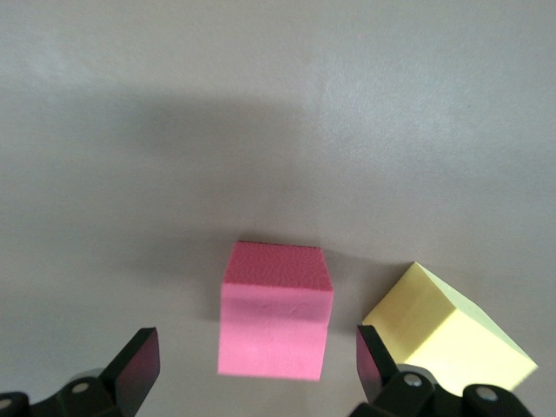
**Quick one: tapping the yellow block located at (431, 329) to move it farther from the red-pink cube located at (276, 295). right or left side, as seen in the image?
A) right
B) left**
B)

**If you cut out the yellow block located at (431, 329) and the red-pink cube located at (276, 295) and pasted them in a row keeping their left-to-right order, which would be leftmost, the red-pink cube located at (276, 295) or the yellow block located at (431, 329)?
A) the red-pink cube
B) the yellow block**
A)

